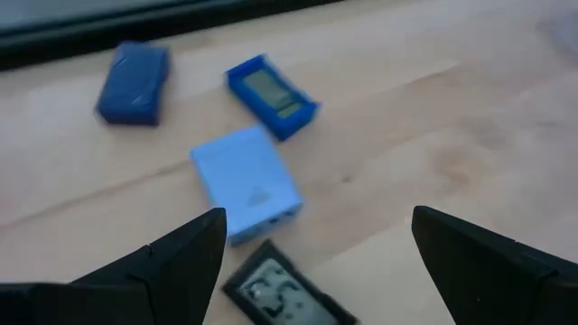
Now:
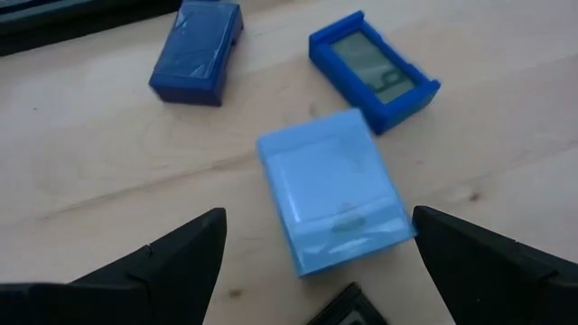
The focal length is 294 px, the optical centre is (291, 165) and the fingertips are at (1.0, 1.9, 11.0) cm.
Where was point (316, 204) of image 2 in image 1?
[237, 189]
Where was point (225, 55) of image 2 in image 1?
[159, 86]
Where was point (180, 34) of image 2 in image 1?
[120, 70]
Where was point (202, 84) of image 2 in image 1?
[143, 109]
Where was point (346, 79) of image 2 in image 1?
[255, 103]
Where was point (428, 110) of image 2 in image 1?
[315, 123]
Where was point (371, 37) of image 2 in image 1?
[271, 72]
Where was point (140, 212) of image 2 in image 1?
[97, 214]
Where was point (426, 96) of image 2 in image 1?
[311, 113]
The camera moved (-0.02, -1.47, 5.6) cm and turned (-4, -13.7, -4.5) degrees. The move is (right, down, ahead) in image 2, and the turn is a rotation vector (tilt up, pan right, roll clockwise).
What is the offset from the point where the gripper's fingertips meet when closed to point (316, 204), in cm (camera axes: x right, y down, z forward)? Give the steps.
In image 1: (237, 189)
Lens distortion: small
Corrected for the turn = (237, 189) rotated by (4, 13.7, 4.5) degrees = (307, 167)
Shift in y = 167 − 204 = -37 px
Pixels from centre = 167 − 165 = 2 px
Depth = (focal length × move down − pixels from centre × move ahead) / shift = (294 × (-1.47) − 2 × 5.6) / (-37) = (-432.18 − 11.2) / (-37) = -443.38 / (-37) = 12.0 cm
Right of the camera = (x − centre x) × depth / focal length = (316 − 291) × 12.0 / 294 = 1.0 cm
Down from the camera = (y − centre y) × depth / focal length = (204 − 165) × 12.0 / 294 = 1.6 cm
From the fingertips = (right, down, depth) − fingertips = (1.0, 1.6, 12.0) − (1.0, 1.9, 11.0) = (0.0, -0.3, 1.0) cm
Between the fingers? maybe
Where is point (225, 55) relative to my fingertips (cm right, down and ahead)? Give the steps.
In image 1: (159, 86)
Lens distortion: small
Corrected for the turn = (159, 86) rotated by (4, 13.7, 4.5) degrees = (242, 63)
Shift in x = 242 − 225 = 17 px
Pixels from centre = 242 − 291 = -49 px
Depth = (focal length × move right − pixels from centre × move ahead) / shift = (294 × (-0.02) − (-49) × 5.6) / 17 = (-5.88 − (-274.4)) / 17 = 268.52 / 17 = 15.8 cm
Right of the camera = (x − centre x) × depth / focal length = (225 − 291) × 15.8 / 294 = -3.5 cm
Down from the camera = (y − centre y) × depth / focal length = (55 − 165) × 15.8 / 294 = -5.9 cm
From the fingertips = (right, down, depth) − fingertips = (-3.5, -5.9, 15.8) − (1.0, 1.9, 11.0) = (-4.5, -7.8, 4.8) cm
Between the fingers? no
